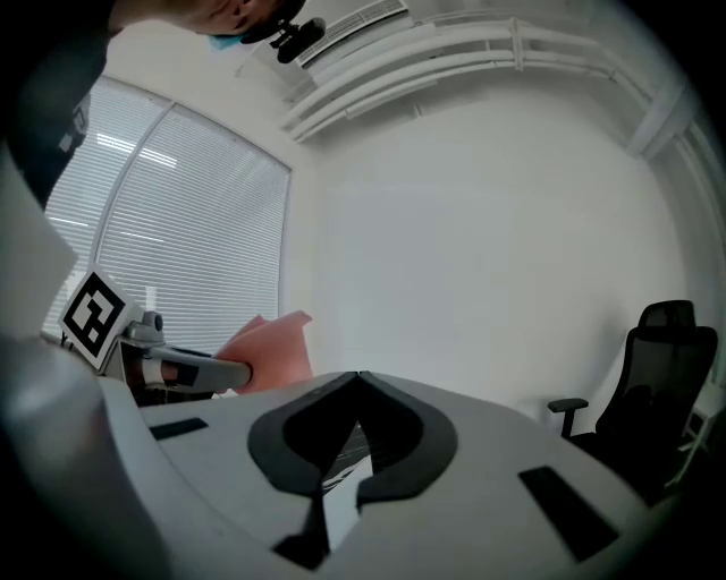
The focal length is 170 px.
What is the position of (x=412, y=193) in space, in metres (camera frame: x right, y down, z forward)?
(0.309, -0.600, 0.988)

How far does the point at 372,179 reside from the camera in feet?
3.761

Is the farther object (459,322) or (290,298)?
(290,298)

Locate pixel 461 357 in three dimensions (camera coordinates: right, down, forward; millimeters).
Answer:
(501, 362, 776)

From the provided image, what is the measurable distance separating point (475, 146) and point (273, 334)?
139.8 cm

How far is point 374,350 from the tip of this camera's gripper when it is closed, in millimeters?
973

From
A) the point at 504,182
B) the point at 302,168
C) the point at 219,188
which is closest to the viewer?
the point at 504,182

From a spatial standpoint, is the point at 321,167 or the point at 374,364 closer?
the point at 374,364

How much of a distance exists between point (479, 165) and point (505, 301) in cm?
80.8

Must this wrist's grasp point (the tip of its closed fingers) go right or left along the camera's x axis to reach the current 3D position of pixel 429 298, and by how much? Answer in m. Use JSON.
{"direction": "right", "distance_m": 0.362}

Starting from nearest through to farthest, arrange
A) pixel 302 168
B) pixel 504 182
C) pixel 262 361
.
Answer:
pixel 262 361, pixel 504 182, pixel 302 168

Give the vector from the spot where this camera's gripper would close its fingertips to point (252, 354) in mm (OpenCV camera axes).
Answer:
(-116, 21, 56)

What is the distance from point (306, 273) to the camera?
52.02 inches

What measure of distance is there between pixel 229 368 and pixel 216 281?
3.287 ft

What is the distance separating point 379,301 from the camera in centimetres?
103.7

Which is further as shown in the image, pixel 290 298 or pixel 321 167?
pixel 321 167

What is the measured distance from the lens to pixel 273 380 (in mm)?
166

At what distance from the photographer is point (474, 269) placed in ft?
2.588

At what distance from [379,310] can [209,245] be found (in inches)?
43.26

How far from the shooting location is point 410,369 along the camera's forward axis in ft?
2.939

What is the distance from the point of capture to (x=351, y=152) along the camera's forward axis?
1.293 metres

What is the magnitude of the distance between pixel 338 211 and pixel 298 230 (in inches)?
13.92

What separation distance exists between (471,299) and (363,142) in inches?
59.71

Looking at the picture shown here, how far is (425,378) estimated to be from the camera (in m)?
0.845

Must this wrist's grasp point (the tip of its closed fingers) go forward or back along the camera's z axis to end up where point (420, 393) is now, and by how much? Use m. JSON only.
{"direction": "back", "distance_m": 0.033}

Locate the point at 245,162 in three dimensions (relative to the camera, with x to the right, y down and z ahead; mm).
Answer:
(-857, -908, 933)

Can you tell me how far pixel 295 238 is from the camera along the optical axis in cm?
126.4
